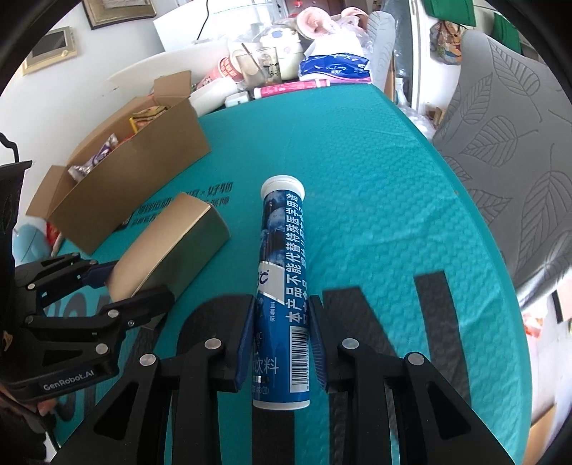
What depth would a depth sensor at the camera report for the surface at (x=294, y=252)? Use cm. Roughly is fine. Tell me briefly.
In this image, the depth of the surface at (x=294, y=252) is roughly 12 cm.

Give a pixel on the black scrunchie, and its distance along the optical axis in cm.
I don't see the black scrunchie anywhere in the frame.

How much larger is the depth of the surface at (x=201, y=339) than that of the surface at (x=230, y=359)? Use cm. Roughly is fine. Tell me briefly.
The front-to-back separation from the surface at (x=230, y=359) back to the surface at (x=201, y=339) is 6 cm.

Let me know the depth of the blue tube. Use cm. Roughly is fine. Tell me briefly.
From the lens, the blue tube is about 12 cm away.

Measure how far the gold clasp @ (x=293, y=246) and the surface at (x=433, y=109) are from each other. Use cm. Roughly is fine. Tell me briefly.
This image doesn't seem to have a gold clasp in it.

